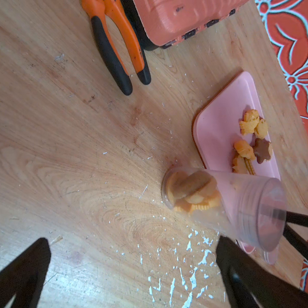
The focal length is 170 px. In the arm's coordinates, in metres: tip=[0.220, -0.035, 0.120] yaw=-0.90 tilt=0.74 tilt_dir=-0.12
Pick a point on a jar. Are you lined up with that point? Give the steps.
Jar: at (228, 203)
Where the gripper would land if lowered straight down: (77, 202)
Gap right in the image ≈ 0.129 m
Gap up in the image ≈ 0.000 m
Image right, in the arm's axes = (cos(yaw), sin(yaw)) = (cos(-0.90), sin(-0.90)) = (0.622, -0.783)
Image up, in the arm's axes = (-sin(yaw), cos(yaw)) = (0.783, 0.622)
Move = gap right × image right + gap up × image up = 0.129 × (0.622, -0.783) + 0.000 × (0.783, 0.622) = (0.080, -0.101) m
Target = tip + move = (0.220, -0.035) + (0.080, -0.101) = (0.300, -0.136) m
Distance to move = √(0.080² + (-0.101)²) = 0.129 m
Lined up (within 0.02 m)? 0.129 ≥ 0.02, so no
